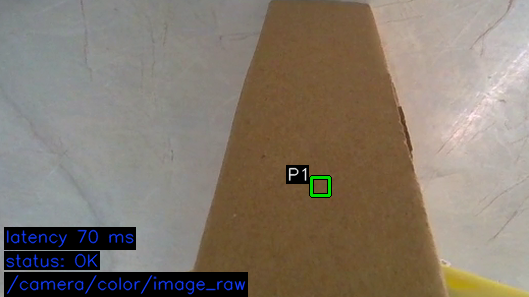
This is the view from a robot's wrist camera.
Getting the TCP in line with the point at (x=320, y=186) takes 0 millimeters left and 30 millimeters up.
